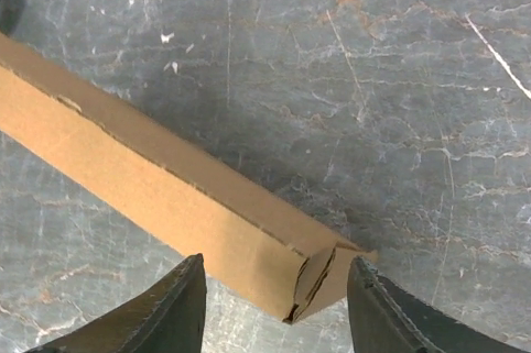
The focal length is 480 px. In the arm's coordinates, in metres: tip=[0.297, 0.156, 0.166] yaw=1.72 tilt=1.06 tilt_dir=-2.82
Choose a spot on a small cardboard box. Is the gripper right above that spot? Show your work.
Small cardboard box: pixel (278, 256)
Spot straight below the gripper: (290, 266)
Offset right in the picture: about -0.006 m
Offset up in the picture: about 0.003 m
Picture right, in the arm's axes = (cos(yaw), sin(yaw)) = (cos(1.72), sin(1.72)) = (-0.149, 0.989)
Picture up, in the arm's axes = (-sin(yaw), cos(yaw)) = (-0.989, -0.149)
Move = offset right * picture right + offset up * picture up = -0.006 * (-0.149, 0.989) + 0.003 * (-0.989, -0.149) = (-0.002, -0.006) m
New position = tip + move = (0.297, 0.156) + (-0.002, -0.006) = (0.295, 0.150) m
Length of the move = sqrt((-0.002)^2 + (-0.006)^2) = 0.006 m
Lined up (within 0.02 m)? 0.006 < 0.02, so yes
